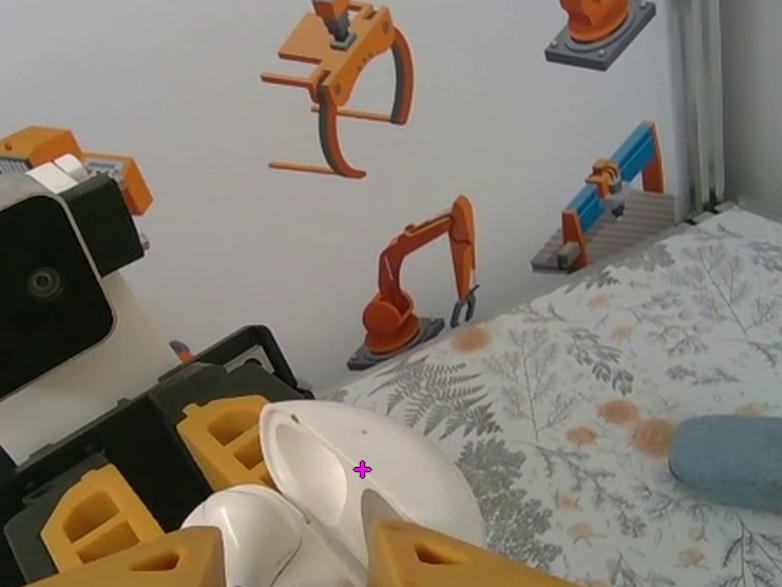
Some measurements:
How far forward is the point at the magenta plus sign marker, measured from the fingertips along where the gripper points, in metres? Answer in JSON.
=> {"value_m": 0.010}
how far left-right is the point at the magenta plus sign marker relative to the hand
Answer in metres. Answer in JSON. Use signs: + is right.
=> {"right_m": 0.009}
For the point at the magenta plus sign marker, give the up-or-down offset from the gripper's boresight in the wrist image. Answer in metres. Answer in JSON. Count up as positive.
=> {"up_m": 0.007}
